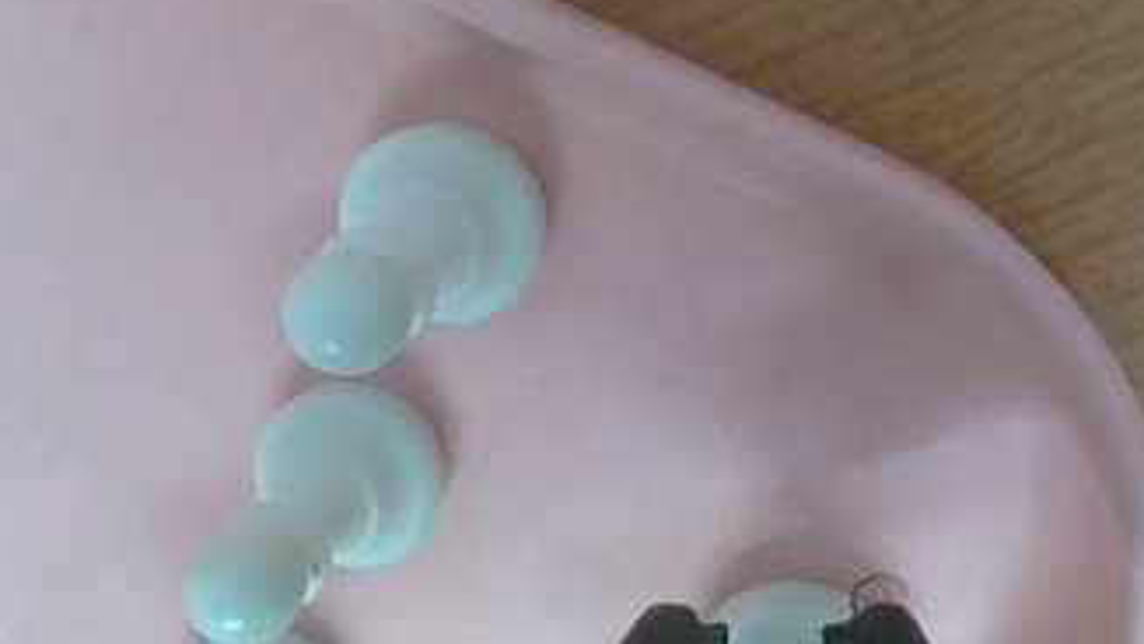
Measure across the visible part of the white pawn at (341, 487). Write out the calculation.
True size: about 2.3 cm
Edge pixels: (262, 643), (390, 393)
Size in the image = sqrt((390 - 262)^2 + (643 - 393)^2) = 281 px
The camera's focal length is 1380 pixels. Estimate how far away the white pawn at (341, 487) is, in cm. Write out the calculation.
Depth = focal length * true size / size in the image = 1380 * 2.3 / 281 = 11.3 cm
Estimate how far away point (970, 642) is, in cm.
11.3
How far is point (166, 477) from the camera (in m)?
0.120
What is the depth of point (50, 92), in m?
0.112
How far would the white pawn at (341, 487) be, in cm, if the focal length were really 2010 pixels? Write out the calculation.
Depth = focal length * true size / size in the image = 2010 * 2.3 / 281 = 16.5 cm
